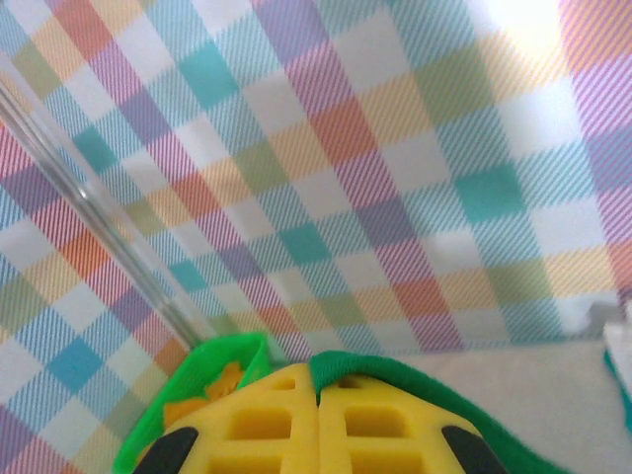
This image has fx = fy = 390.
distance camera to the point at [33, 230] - 81.1 cm
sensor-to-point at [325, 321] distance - 87.1 cm
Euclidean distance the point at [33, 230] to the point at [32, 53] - 35.3 cm
